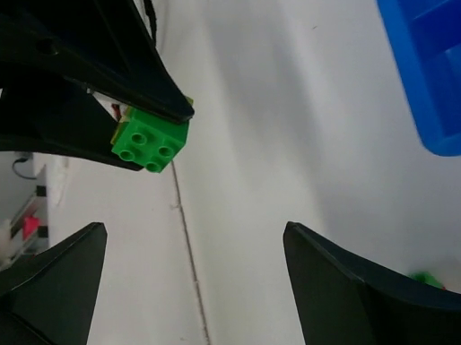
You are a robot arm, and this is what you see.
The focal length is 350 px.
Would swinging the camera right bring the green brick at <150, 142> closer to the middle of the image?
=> no
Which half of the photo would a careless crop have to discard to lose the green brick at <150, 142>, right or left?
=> left
